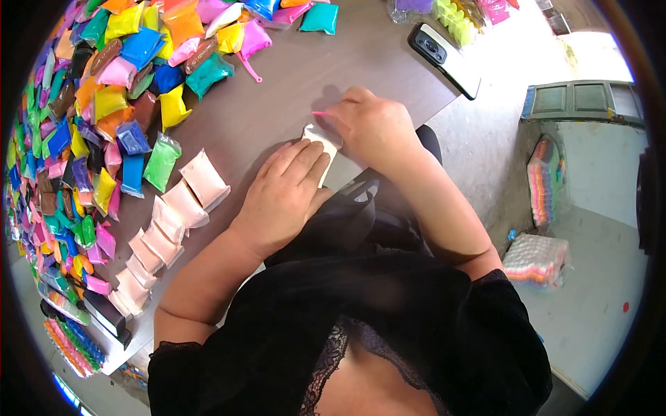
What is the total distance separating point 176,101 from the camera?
0.675 feet

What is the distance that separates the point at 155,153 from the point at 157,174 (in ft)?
0.099

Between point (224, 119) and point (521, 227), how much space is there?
2.374m

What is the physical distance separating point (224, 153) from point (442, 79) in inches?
15.09

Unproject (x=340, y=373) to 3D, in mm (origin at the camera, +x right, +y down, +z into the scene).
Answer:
(9, 152, 142)

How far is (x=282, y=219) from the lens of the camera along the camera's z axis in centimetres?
23.0

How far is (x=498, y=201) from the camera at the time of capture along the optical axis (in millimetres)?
1252

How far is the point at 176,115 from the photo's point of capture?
8.40 inches

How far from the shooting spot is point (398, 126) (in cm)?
21.0

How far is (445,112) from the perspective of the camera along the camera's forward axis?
105.0cm

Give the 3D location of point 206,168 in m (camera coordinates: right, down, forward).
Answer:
(-0.164, -0.043, 0.246)

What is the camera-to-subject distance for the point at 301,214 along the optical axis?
0.242 meters

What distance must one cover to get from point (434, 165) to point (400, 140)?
0.057 meters

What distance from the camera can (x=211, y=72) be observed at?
0.219 m

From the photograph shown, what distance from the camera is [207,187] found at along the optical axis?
252 millimetres

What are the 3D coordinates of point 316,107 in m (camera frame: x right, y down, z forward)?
(-0.018, -0.129, 0.274)

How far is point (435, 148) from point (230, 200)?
47.0cm

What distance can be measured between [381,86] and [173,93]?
11.98 inches
